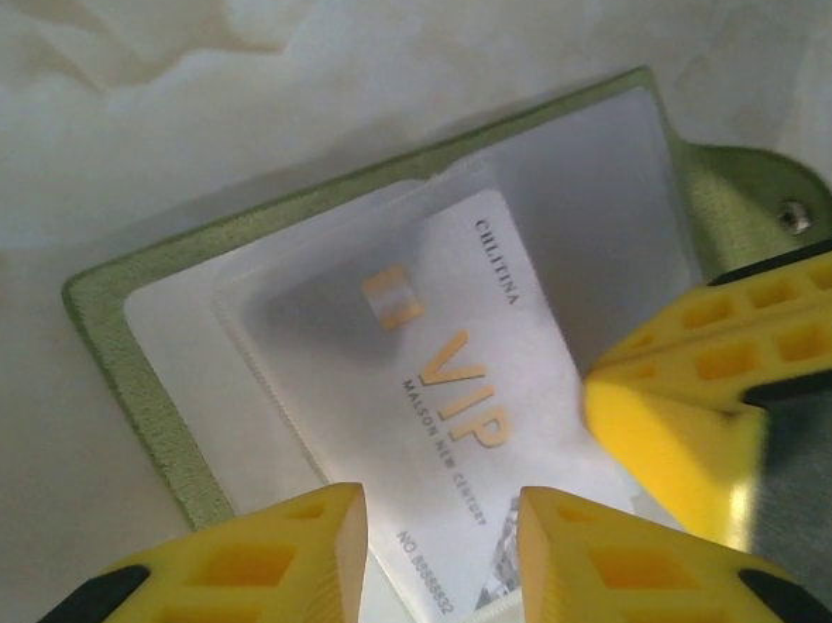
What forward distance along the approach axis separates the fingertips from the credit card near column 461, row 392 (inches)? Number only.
1.0

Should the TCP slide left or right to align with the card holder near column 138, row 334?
left

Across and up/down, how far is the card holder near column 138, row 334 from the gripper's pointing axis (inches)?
left by 2.3 and up by 0.9

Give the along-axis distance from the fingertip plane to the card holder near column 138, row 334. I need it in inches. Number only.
0.9

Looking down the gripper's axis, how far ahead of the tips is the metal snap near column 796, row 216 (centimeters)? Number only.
11.0

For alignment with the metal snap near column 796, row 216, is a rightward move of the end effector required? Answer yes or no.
yes

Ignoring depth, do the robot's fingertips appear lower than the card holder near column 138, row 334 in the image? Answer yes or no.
yes

